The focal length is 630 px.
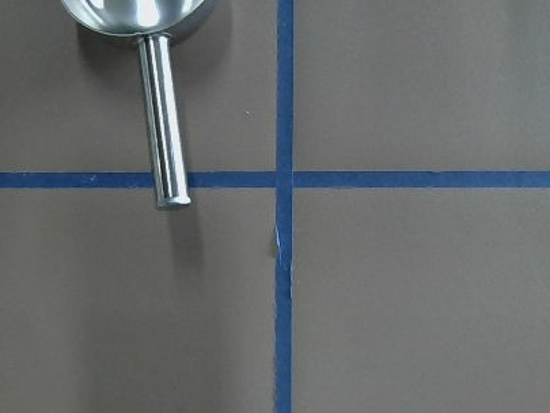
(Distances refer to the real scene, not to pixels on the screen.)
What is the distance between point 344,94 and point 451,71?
0.213 feet

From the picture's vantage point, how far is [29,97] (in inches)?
15.24

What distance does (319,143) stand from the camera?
381 millimetres

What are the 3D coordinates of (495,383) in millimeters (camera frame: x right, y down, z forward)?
(128, 103, 374)

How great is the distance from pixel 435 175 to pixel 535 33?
0.10m

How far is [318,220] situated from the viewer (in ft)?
1.25

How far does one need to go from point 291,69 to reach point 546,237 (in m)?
0.18

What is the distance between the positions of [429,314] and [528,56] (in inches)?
6.47

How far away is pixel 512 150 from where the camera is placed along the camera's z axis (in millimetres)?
378

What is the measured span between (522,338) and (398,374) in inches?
2.93

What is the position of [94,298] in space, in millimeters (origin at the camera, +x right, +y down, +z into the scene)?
(-111, 56, 383)

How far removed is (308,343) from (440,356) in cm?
7.7

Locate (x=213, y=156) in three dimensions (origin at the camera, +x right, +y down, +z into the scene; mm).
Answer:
(-38, -30, 383)

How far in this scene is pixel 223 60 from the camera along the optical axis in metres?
0.38

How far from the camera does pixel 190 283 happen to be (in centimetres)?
38.1

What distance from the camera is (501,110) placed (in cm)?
37.9

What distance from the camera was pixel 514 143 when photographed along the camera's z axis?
378 mm

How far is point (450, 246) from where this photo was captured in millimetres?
377
